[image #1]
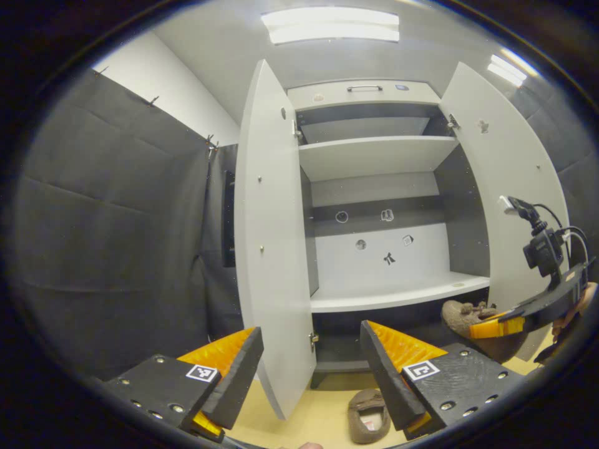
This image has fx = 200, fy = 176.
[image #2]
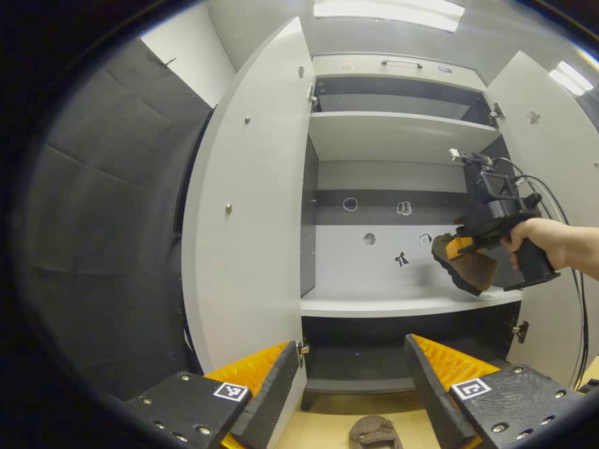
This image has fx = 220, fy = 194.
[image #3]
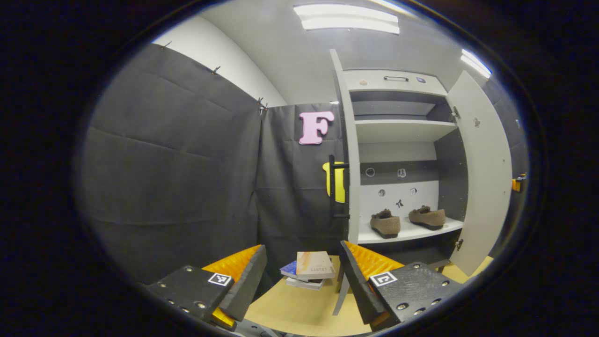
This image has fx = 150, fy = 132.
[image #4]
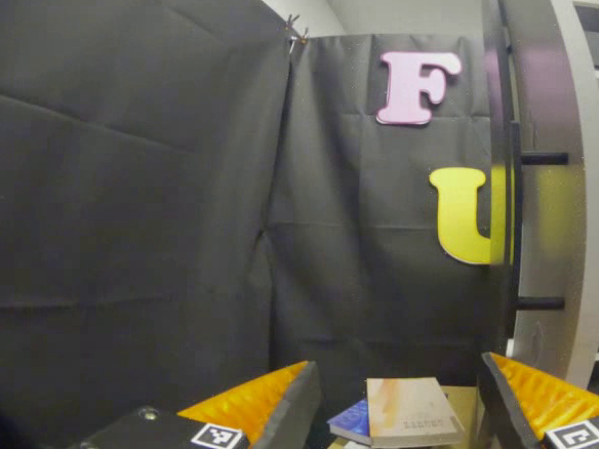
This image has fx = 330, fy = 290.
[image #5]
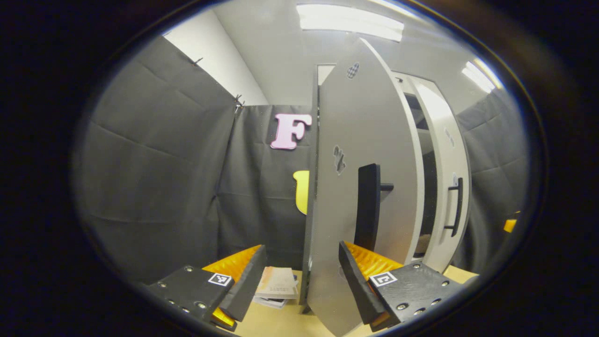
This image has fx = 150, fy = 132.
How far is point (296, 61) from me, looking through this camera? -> 164.5cm
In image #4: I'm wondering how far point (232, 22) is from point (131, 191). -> 70.0cm
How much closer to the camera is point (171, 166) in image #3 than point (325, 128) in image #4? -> 51.3cm
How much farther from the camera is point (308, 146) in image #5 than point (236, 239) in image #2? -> 84.1cm
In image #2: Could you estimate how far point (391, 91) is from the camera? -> 47.1cm
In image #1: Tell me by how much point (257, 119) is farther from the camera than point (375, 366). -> 14.8cm
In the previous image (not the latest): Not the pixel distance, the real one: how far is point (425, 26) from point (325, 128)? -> 216.5cm
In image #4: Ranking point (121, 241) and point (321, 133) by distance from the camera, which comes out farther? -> Point (321, 133)
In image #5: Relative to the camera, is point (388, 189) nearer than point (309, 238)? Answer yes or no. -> Yes
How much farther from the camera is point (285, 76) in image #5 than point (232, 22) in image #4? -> 111.0cm
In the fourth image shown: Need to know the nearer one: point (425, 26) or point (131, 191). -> Point (131, 191)
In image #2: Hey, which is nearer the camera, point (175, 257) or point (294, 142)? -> Point (294, 142)
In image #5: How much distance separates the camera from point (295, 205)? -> 92.4cm
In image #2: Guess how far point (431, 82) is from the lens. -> 38.3cm
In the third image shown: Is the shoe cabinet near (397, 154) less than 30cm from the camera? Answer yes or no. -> No
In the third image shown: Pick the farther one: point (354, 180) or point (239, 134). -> Point (239, 134)
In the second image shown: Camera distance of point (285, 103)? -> 28.1cm
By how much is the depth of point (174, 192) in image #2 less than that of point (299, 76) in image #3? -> 111.4cm
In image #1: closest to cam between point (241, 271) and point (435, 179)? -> Point (241, 271)
